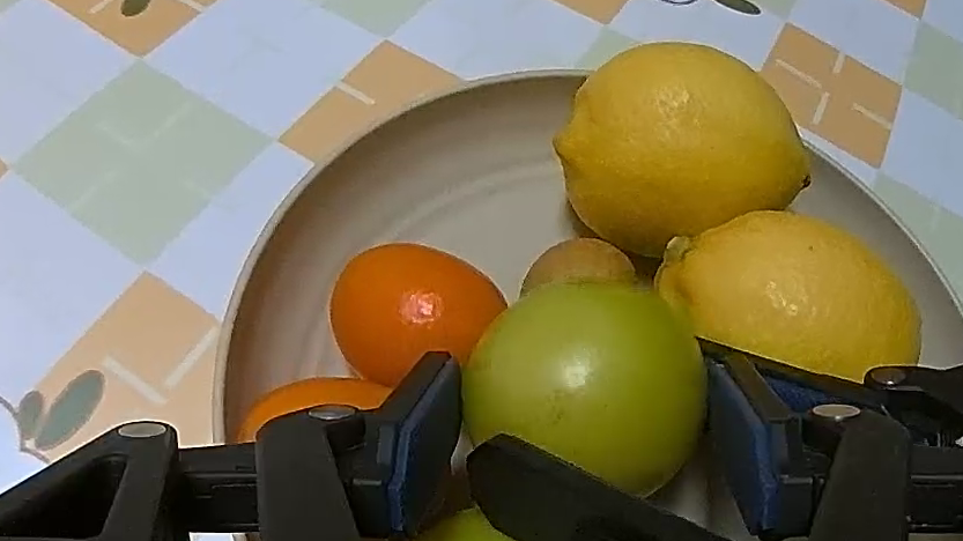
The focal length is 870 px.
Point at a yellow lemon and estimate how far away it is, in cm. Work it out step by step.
Location: (676, 136)
Edge pixels: (565, 184), (779, 98)
Size in the image = sqrt((779 - 565)^2 + (184 - 98)^2) = 231 px
True size ≈ 5.8 cm
Depth = focal length * true size / size in the image = 870 * 5.8 / 231 = 21.8 cm
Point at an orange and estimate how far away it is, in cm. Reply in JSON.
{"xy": [401, 304], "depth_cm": 17.6}
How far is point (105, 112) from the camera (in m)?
0.22
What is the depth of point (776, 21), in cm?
33.4
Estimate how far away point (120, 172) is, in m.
0.21
